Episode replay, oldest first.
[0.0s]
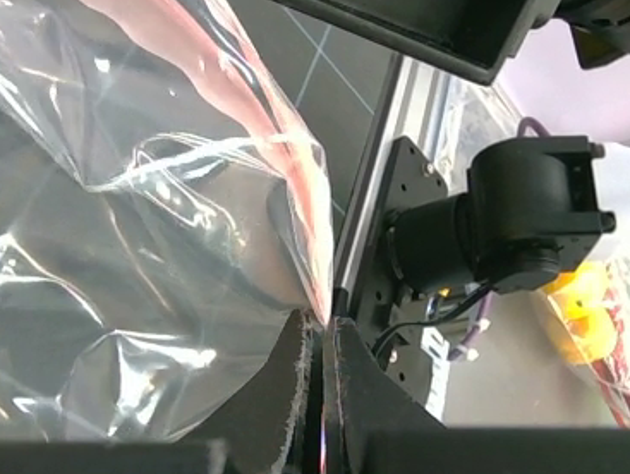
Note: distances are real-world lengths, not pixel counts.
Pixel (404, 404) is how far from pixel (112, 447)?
64 millimeters

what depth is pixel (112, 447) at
34 millimeters

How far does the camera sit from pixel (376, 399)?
94 millimeters

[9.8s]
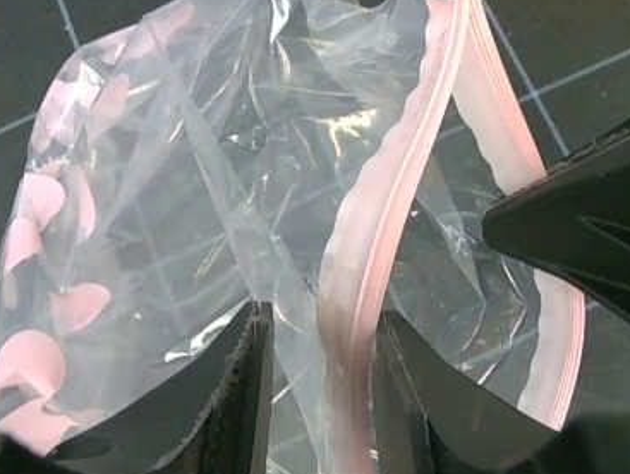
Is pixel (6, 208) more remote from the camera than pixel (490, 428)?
Yes

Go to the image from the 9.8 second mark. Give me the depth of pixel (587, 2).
348 millimeters

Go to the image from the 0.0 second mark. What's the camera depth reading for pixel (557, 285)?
588 millimeters

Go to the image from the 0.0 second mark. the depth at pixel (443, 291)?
494 millimeters

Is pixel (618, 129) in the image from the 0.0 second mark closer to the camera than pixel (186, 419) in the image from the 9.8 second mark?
No

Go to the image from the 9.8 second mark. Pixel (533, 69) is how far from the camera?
345 millimeters

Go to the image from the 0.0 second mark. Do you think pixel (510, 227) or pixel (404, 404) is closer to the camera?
Pixel (404, 404)

